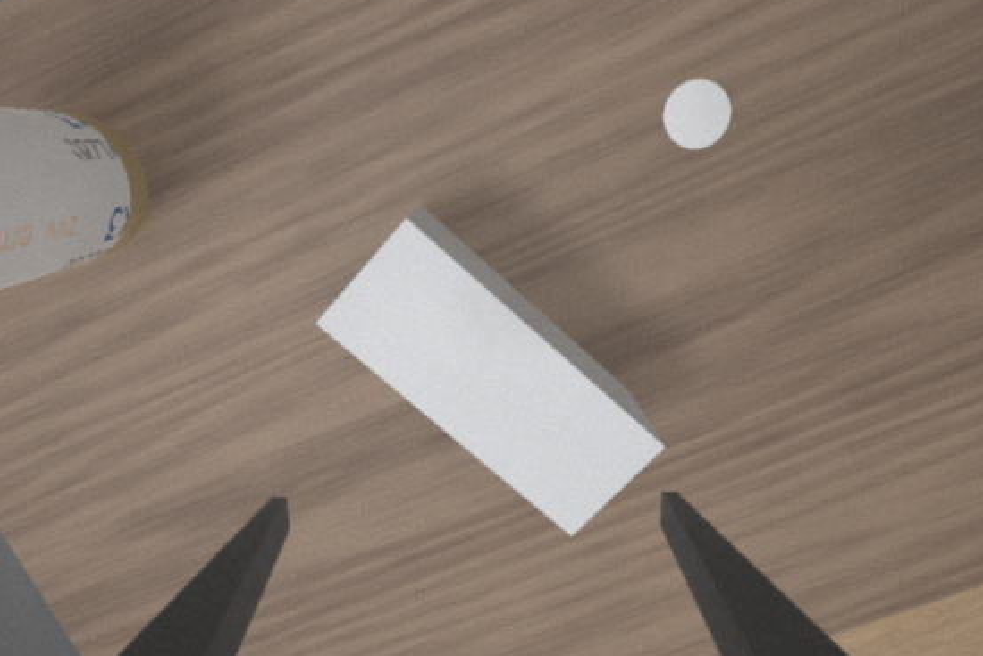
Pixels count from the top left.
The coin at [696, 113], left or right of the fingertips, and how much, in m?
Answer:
0.082 metres to the right
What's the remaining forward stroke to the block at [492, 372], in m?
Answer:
about 0.090 metres
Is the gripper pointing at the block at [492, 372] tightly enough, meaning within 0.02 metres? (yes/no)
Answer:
yes
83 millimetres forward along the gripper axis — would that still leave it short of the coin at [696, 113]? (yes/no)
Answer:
yes
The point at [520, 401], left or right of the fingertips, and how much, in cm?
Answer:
1.6 centimetres to the right
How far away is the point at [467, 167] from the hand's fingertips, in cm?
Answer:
about 16.1 centimetres
